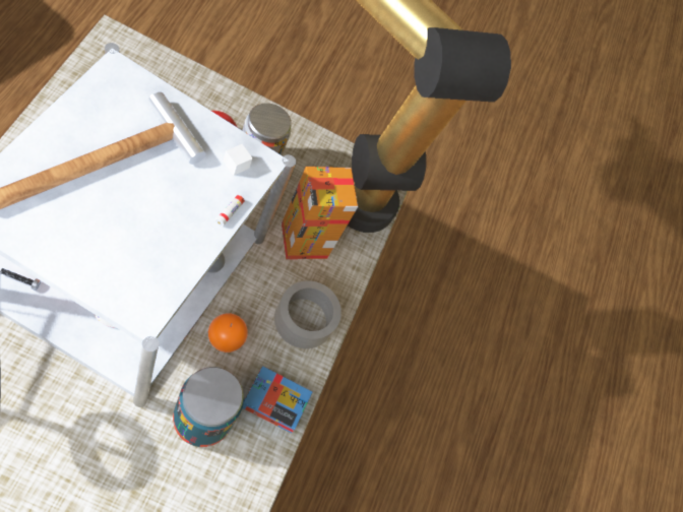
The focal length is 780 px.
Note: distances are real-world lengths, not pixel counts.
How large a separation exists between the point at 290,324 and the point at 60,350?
34.5cm

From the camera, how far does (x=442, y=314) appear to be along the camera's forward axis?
2.144 metres

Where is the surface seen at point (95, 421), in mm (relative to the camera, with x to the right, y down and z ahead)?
(-359, 241, 1160)

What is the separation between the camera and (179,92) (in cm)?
114.7

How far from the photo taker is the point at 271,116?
1313 millimetres

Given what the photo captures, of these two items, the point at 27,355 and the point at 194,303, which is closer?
the point at 27,355

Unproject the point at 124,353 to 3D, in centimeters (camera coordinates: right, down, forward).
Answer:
(-32.7, 14.6, 119.8)

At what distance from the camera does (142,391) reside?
111.5cm

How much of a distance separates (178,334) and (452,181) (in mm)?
1318

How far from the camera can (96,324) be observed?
1.205 meters

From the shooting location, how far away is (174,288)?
101.4 cm

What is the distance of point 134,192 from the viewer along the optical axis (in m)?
1.058

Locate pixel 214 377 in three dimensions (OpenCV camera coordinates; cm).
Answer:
(-17.7, 17.0, 110.6)

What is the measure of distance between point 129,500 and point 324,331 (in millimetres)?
381

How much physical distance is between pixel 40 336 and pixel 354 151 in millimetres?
579

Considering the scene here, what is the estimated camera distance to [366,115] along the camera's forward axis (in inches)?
93.65

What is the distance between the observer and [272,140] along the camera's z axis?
130.0 cm

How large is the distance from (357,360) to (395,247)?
0.363 meters

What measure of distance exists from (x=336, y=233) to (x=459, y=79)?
0.373 meters
